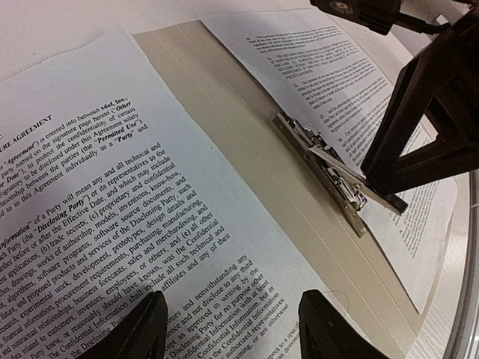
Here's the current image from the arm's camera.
Q: Estimate how far the clip seen at (x=322, y=168) sits to the left or right of the gripper tips.
A: 5.8 centimeters to the right
Q: Given the wrist camera frame, should the end effector be moved up or down to point directly at the clip seen at (x=322, y=168)?
A: up
Q: how far ahead of the gripper tips is the clip seen at (x=322, y=168) along its axis
A: 8.4 centimeters
